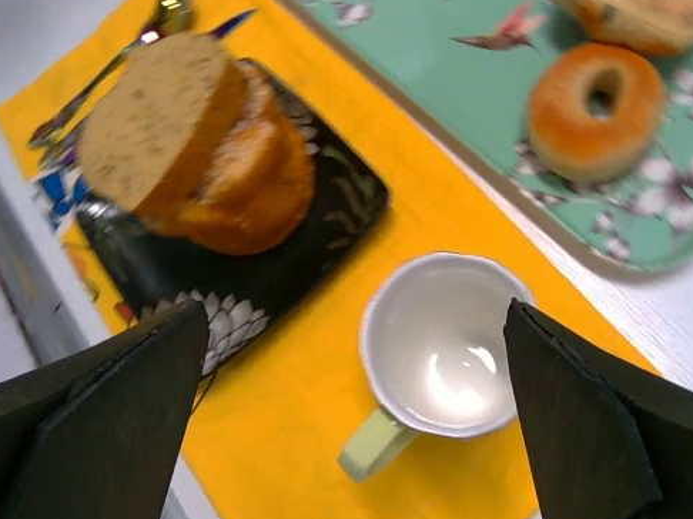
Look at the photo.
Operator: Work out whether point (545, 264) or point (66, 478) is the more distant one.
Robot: Point (545, 264).
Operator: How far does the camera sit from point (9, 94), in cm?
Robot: Around 55.2 centimeters.
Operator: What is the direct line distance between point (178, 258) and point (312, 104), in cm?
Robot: Around 15.7 centimeters.
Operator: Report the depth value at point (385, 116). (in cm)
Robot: Around 41.9 centimeters.
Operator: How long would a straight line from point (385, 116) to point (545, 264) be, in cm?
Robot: Around 16.4 centimeters.
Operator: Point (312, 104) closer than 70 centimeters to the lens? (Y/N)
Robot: Y.
